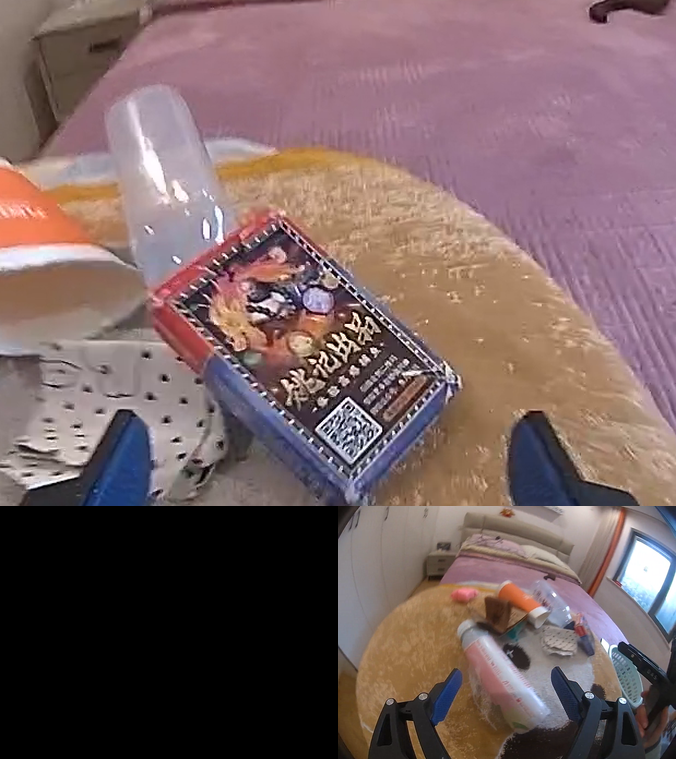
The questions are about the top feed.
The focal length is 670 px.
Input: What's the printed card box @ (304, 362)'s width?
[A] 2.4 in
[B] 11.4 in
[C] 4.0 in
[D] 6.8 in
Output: A
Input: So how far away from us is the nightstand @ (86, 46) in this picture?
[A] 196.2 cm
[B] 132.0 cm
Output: A
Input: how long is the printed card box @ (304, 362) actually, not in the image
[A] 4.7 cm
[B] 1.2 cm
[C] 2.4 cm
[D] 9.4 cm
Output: D
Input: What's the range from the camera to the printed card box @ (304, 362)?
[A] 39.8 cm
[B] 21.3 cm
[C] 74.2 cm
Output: B
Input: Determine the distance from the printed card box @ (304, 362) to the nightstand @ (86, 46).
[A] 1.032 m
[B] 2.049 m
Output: B
